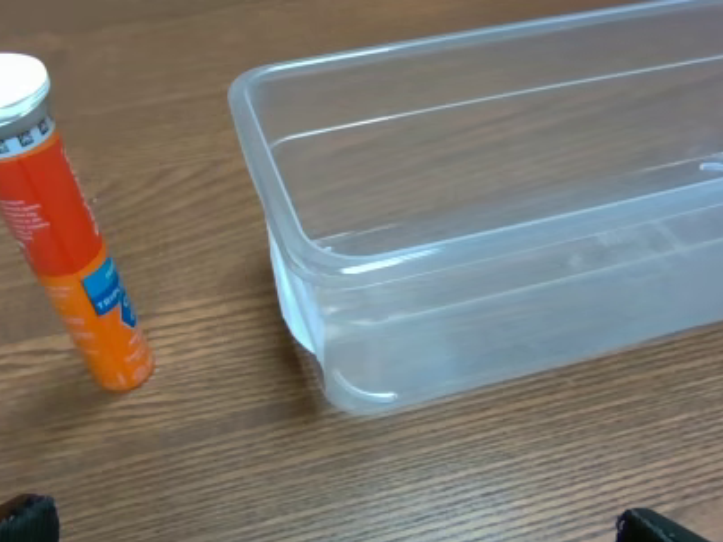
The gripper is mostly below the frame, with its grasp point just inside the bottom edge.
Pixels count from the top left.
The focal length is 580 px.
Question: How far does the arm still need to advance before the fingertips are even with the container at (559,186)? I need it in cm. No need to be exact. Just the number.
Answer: 27

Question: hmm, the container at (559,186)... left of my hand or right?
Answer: right

